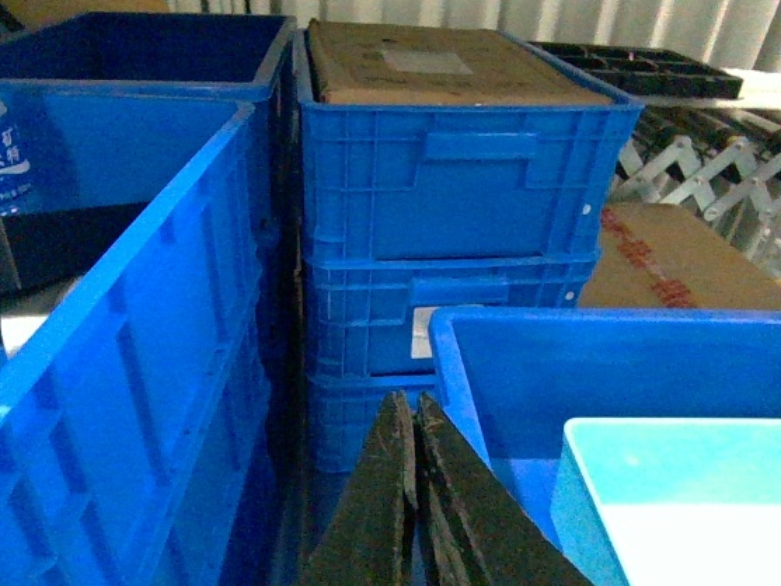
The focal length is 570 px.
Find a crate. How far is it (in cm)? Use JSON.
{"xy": [404, 181], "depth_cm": 54.4}
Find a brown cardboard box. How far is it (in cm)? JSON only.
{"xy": [376, 65], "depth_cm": 65.3}
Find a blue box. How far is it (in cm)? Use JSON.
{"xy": [39, 503], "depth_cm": 20.4}
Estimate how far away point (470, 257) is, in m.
0.598
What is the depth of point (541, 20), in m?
1.511
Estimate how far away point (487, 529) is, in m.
0.069
